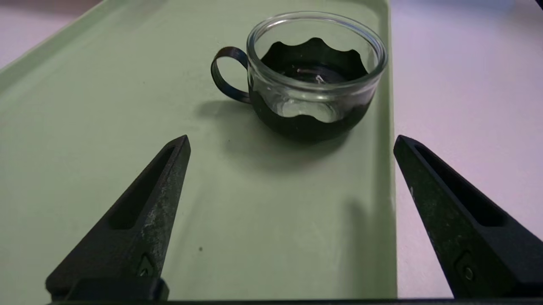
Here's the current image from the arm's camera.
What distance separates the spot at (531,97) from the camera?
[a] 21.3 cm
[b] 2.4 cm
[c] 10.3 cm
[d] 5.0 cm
[a]
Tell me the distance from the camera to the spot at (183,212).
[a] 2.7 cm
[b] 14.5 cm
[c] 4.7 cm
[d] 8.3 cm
[b]
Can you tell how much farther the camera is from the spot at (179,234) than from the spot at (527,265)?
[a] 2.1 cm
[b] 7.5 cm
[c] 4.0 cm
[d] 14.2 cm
[b]
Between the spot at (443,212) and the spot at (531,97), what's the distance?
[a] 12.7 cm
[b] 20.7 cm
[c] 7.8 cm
[b]
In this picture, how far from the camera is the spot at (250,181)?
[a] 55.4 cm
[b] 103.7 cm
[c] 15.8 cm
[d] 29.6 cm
[c]
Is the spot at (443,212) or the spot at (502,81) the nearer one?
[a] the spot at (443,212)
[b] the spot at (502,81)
[a]
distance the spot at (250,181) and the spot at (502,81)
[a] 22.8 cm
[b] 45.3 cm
[a]
